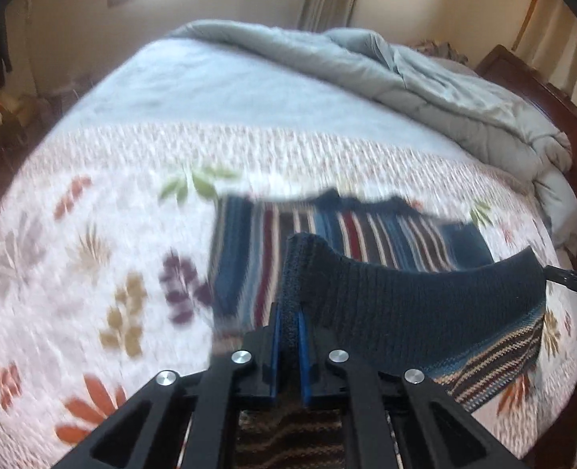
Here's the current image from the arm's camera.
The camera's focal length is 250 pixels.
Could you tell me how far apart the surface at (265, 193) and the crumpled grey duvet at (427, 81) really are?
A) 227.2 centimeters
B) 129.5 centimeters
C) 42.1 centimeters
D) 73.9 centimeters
D
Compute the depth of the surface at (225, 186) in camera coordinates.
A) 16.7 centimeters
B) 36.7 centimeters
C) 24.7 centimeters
B
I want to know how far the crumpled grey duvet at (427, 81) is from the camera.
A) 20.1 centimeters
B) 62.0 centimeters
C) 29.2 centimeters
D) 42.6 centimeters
B
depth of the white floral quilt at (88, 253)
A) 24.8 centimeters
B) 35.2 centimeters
A
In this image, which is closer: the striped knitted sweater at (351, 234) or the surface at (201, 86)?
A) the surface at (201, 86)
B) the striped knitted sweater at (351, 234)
B
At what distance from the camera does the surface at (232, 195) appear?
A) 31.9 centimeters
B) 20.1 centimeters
A
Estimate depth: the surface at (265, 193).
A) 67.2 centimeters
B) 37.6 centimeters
B
